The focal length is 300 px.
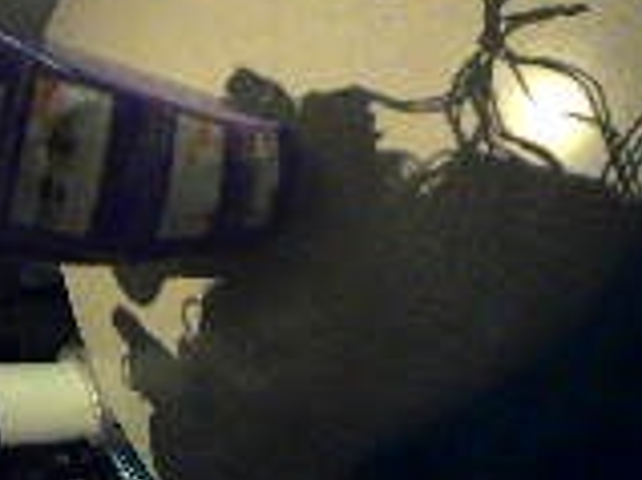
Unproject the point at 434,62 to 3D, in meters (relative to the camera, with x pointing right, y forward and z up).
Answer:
(0.047, 0.102, 0.062)

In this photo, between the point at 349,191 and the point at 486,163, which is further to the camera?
the point at 349,191

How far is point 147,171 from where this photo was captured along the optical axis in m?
0.072

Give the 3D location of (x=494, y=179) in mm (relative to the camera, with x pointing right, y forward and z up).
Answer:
(58, 98, 15)

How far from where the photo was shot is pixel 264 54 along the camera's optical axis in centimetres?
13.9

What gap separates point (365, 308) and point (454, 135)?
0.069 metres

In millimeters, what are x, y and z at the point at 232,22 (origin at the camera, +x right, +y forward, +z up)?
(-54, 151, 133)

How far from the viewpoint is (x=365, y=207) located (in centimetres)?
11.9

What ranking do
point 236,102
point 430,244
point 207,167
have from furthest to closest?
1. point 236,102
2. point 430,244
3. point 207,167

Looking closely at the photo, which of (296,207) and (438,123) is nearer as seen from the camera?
(438,123)

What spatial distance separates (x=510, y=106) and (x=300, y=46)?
10.0cm

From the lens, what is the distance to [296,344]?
135 mm

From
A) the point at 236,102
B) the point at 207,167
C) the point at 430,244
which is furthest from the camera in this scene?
the point at 236,102

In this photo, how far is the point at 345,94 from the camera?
0.120 metres

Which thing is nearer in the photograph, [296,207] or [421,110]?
[421,110]

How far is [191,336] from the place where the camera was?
0.164 m

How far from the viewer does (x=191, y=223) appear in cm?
9.2

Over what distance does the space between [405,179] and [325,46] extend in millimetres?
73

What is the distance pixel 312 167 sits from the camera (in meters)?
0.129

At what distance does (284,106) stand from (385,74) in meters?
0.050

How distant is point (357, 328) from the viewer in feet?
0.403

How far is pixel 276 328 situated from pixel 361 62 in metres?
0.120
